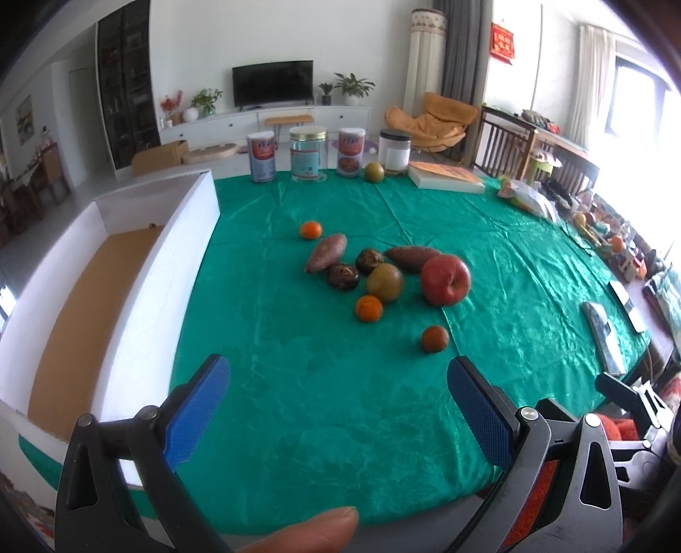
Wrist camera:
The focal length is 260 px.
Suppose a sheet of paper hides the photo's right half. Would most of the box located at 164,156 be hidden? Answer in JSON.
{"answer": "no"}
In a top-bottom mirrored copy of this photo, which side shows the box located at 164,156, right or left? Answer in JSON.
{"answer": "left"}
If an editor dragged the two together until they overlapped, respecting occlusion by depth, which of the yellowish fruit located at 386,281 or the white jar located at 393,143 would stay fully visible? Answer in JSON.
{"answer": "the yellowish fruit"}
In a depth map coloured red for near and blue for far, would the white jar be redder than the yellowish fruit located at 386,281? Answer in JSON.
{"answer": "no"}
Sorting the white jar and the yellowish fruit located at 386,281 by pixel row counted from the top, smallest first, which ends up first in the list: the yellowish fruit located at 386,281 or the white jar? Answer in JSON.
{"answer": "the white jar"}
